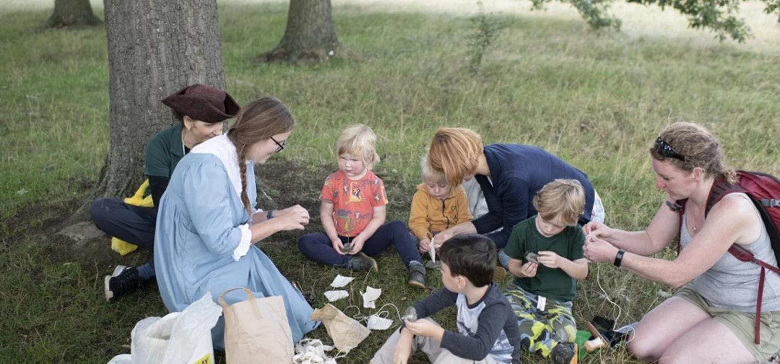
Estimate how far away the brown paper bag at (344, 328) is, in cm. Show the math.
Endpoints: (316, 309), (354, 348)
Actual size ≈ 29.5 cm
Apparent size = √((354 - 316)² + (348 - 309)²) = 54 px
Focal length ≈ 680 px
Distance from the camera = focal length × actual size / apparent size = 680 × 29.5 / 54 = 371.5 cm
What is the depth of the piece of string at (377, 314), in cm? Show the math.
Endpoints: (347, 309), (398, 308)
Actual size ≈ 31.1 cm
Apparent size = √((398 - 347)² + (309 - 308)²) = 51 px
Distance from the camera = focal length × actual size / apparent size = 680 × 31.1 / 51 = 414.7 cm
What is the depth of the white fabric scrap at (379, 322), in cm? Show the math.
Endpoints: (366, 321), (392, 323)
Actual size ≈ 15.0 cm
Apparent size = √((392 - 366)² + (323 - 321)²) = 26 px
Distance from the camera = focal length × actual size / apparent size = 680 × 15.0 / 26 = 392.3 cm
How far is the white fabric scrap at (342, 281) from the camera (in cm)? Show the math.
Endpoints: (330, 285), (354, 277)
Actual size ≈ 16.6 cm
Apparent size = √((354 - 330)² + (285 - 277)²) = 25 px
Distance from the camera = focal length × actual size / apparent size = 680 × 16.6 / 25 = 451.5 cm
